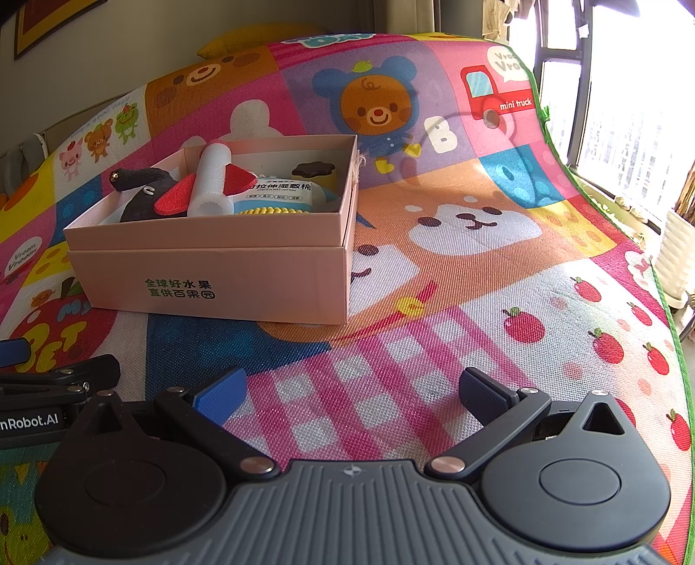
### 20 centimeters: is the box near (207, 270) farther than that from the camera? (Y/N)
N

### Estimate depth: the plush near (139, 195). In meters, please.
0.181 meters

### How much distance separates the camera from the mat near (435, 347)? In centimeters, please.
17.0 centimeters

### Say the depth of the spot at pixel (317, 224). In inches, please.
6.0 inches

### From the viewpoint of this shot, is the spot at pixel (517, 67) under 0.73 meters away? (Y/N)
Y

